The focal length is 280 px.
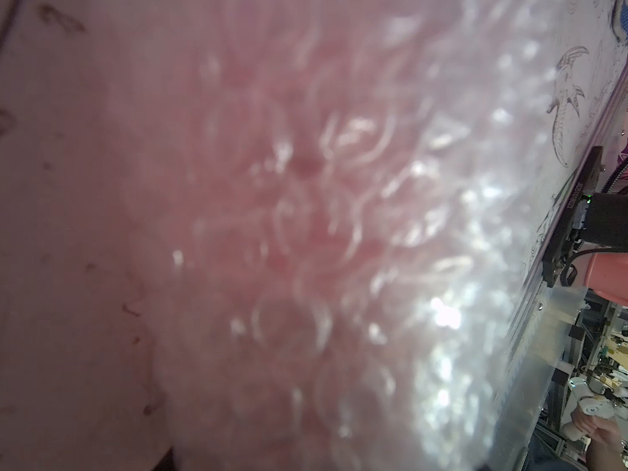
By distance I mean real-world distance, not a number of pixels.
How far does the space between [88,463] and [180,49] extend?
94 millimetres

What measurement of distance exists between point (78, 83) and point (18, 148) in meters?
0.015

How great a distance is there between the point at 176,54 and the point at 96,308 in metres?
0.055

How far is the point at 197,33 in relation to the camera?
0.211ft

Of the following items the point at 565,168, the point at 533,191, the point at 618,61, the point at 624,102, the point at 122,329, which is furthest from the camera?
the point at 624,102

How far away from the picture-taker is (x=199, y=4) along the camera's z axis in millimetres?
64

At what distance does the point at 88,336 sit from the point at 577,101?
15.82 inches

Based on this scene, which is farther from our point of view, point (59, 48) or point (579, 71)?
point (579, 71)

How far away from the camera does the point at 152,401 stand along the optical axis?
0.079m

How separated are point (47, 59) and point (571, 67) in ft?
1.129

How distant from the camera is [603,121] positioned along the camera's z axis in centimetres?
37.1

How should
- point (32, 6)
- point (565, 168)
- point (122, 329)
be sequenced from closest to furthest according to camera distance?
point (32, 6) < point (122, 329) < point (565, 168)

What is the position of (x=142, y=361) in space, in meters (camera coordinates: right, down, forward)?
(-0.043, 0.030, 0.075)

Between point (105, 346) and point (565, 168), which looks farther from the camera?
point (565, 168)

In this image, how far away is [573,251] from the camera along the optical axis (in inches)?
14.33

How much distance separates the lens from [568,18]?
0.212 metres

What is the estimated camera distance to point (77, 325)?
0.064 metres

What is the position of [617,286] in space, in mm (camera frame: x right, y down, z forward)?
(452, 71, 405)

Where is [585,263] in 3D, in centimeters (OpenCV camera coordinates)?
(41.3, 4.0, 41.6)

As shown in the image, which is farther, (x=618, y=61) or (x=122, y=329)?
(x=618, y=61)

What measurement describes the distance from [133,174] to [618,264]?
1.927 ft

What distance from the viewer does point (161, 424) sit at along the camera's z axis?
0.267 ft

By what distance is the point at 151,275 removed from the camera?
7.1cm
